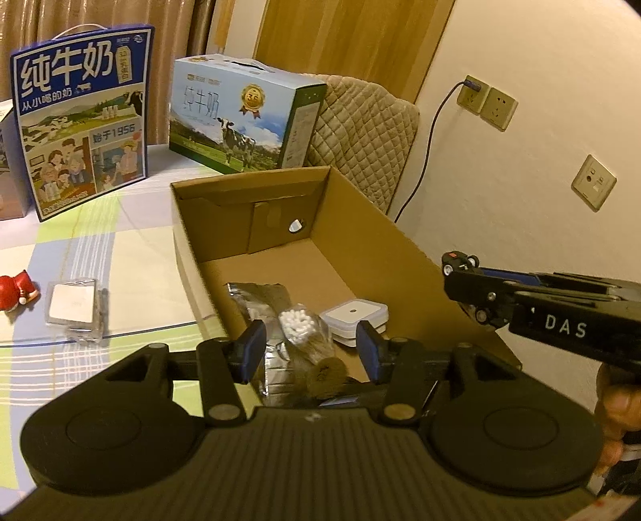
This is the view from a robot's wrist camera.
(1) farther from camera: pixel 93,249 or pixel 459,182?
Solution: That would be pixel 459,182.
(2) what depth is pixel 106,257 at
(in centimeters)
Solution: Somewhere near 33.8 cm.
(3) Of pixel 97,128 and pixel 528,350, which is a longer way from the camera?
Solution: Farther: pixel 528,350
(4) What's the range from the camera to pixel 508,187 (centimeters)?
Solution: Depth: 58.7 cm.
(5) I'm checking: pixel 499,196 further than 26 cm from the camera?
Solution: yes
